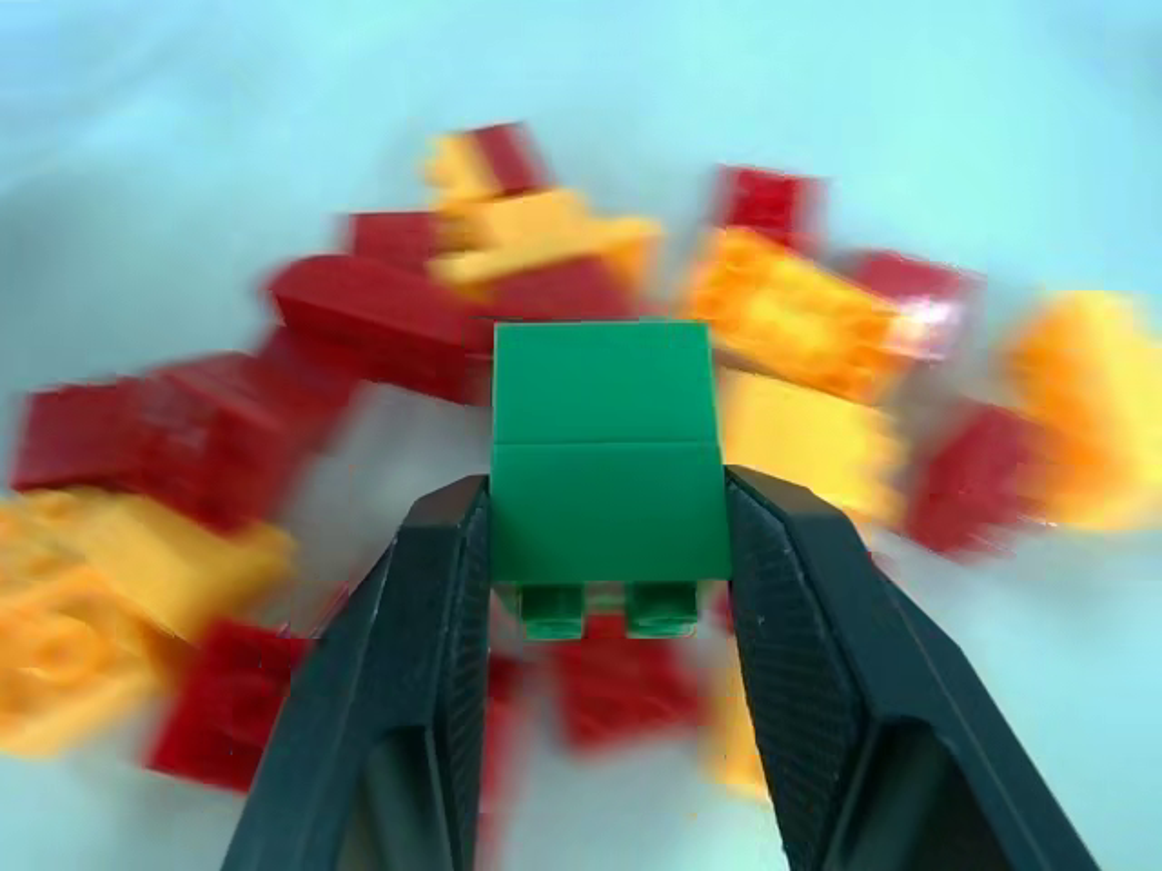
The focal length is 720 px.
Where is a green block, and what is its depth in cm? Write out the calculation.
Pixel: (609, 476)
Edge pixels: (489, 483), (723, 477)
Apparent size = √((723 − 489)² + (483 − 477)²) = 234 px
Physical size ≈ 3.1 cm
Distance = focal length × physical size / apparent size = 720 × 3.1 / 234 = 9.5 cm
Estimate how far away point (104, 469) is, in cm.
14.9
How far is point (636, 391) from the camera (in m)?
0.101
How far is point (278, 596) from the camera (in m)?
0.163
